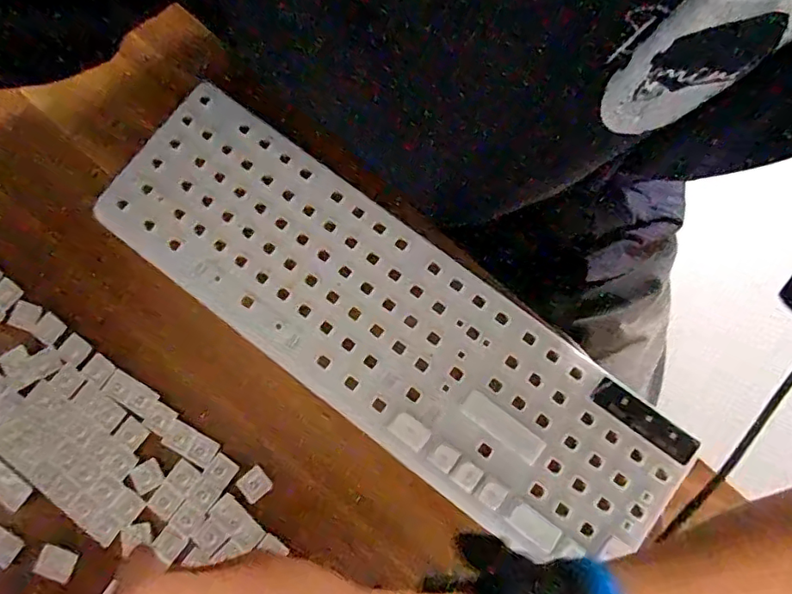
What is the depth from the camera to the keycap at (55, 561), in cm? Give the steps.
Edges: (37, 556), (73, 570)
True size across the view ≈ 2.4 cm
Apparent size = √((73 - 37)² + (570 - 556)²) = 39 px
Focal length ≈ 540 px
Depth = focal length · true size / apparent size = 540 · 2.4 / 39 = 33.2 cm
